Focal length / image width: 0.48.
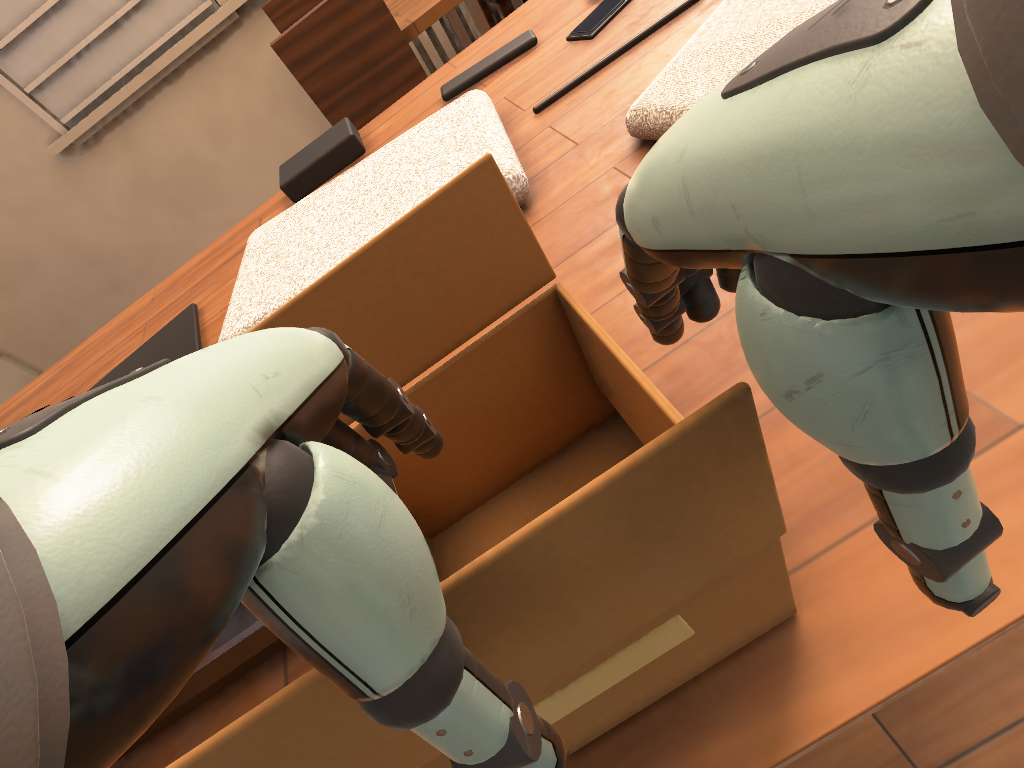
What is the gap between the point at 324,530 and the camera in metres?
0.082

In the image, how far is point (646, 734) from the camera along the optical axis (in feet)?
1.037

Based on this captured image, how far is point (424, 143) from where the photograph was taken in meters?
0.839

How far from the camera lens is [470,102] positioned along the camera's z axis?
2.776ft

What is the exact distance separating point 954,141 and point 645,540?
0.132 meters

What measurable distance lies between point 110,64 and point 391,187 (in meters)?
2.772

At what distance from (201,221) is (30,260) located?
926 mm

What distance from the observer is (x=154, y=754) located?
0.479 m

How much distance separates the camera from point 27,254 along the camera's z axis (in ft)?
9.552

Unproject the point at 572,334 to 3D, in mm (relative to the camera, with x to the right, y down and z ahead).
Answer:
(44, -36, 370)

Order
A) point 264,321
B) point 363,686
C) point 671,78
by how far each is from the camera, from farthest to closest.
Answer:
point 671,78 → point 264,321 → point 363,686

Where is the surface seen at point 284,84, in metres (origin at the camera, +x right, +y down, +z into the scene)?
(-1.269, -1.670, 2.861)

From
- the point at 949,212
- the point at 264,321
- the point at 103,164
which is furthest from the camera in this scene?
the point at 103,164

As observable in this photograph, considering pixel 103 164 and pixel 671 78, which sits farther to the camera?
pixel 103 164

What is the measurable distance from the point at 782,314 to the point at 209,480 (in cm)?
8.6

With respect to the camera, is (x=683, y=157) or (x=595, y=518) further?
(x=595, y=518)

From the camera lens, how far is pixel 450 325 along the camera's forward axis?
0.332 meters

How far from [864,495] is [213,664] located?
1.725 ft

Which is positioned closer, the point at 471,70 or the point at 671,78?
the point at 671,78

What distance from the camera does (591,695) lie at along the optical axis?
255 mm

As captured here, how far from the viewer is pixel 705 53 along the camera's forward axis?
630mm

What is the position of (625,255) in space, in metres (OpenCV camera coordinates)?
(0.033, -0.037, 0.149)

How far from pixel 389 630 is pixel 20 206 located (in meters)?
3.884
